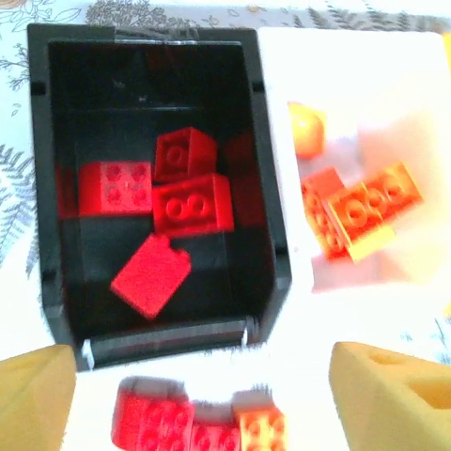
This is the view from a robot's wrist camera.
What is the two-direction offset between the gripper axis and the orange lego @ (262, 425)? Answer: Right 40 mm / down 143 mm.
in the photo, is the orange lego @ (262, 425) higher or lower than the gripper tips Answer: Lower.
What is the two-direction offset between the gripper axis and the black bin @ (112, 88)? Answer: Left 55 mm / up 50 mm.
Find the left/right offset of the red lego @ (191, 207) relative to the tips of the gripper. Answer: Left 5 mm.
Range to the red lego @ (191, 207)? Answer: 226 mm.
